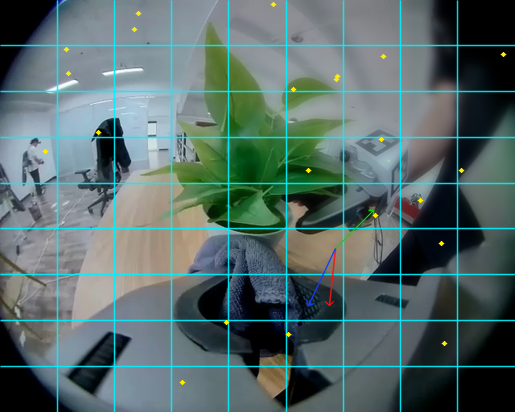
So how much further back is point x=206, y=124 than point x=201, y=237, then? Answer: The gap is 17.3in.
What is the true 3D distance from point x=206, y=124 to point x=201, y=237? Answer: About 30.0in.
